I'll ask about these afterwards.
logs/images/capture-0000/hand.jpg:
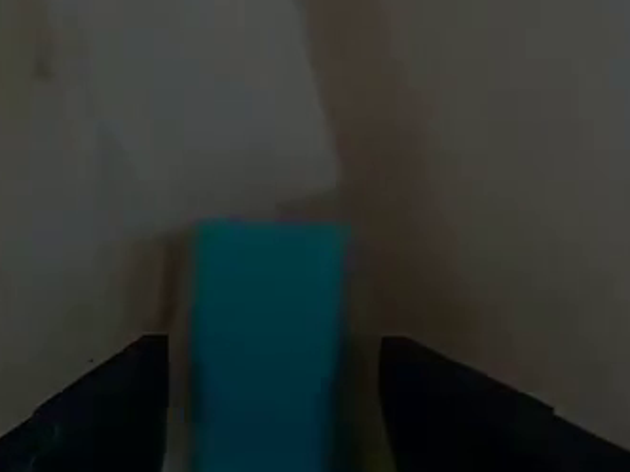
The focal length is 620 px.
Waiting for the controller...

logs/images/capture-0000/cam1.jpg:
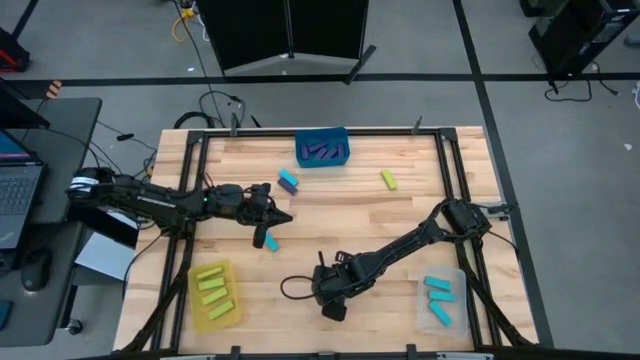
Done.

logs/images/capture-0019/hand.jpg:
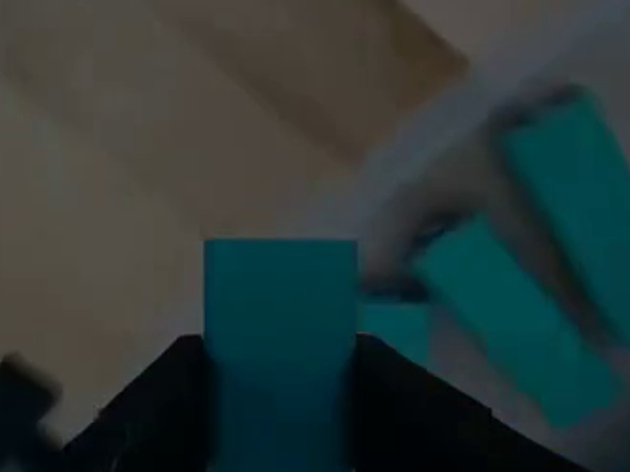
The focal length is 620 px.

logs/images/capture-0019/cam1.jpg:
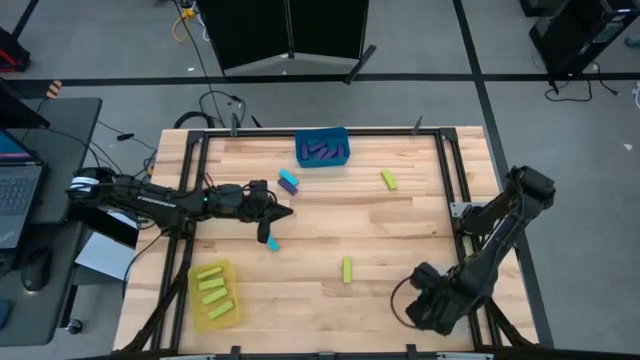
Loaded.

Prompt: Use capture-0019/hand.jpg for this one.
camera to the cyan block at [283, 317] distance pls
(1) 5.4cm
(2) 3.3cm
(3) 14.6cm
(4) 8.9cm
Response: (4)

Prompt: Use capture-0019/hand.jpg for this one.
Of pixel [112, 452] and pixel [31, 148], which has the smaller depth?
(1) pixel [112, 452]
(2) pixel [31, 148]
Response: (1)

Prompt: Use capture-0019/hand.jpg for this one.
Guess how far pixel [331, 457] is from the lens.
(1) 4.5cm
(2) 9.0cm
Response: (2)

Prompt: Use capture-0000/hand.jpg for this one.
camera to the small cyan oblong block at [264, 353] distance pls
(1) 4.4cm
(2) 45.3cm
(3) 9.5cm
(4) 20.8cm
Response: (3)

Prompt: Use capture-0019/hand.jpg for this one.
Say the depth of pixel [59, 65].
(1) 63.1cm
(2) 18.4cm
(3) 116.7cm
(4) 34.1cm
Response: (2)

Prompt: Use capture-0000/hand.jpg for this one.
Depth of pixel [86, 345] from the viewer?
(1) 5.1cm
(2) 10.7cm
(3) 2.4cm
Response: (2)

